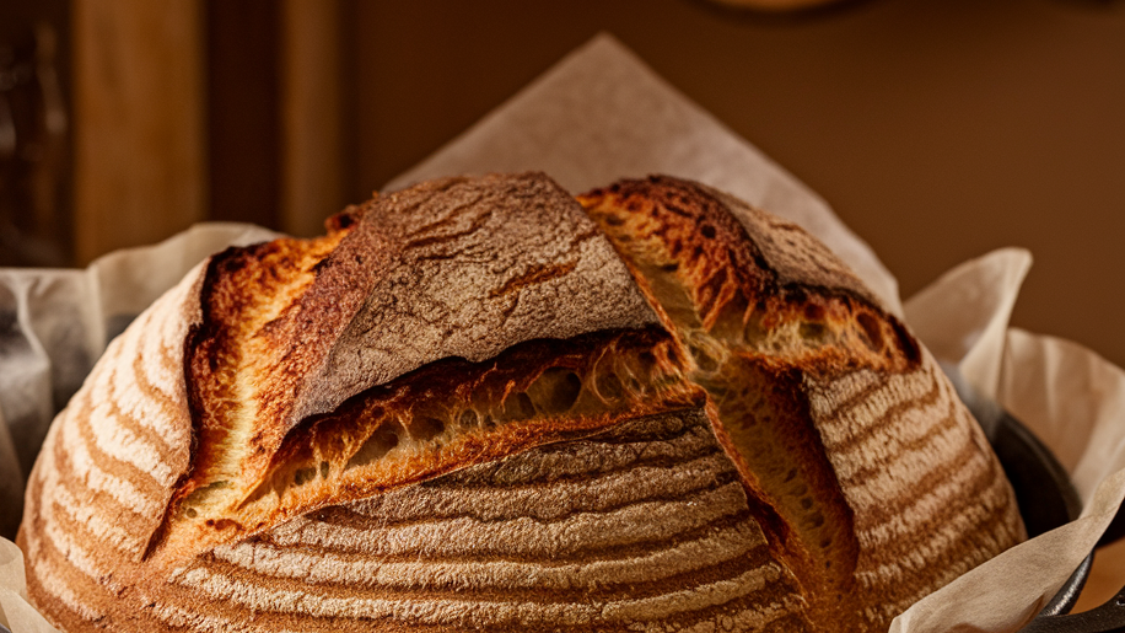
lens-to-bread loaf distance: 54.9 cm
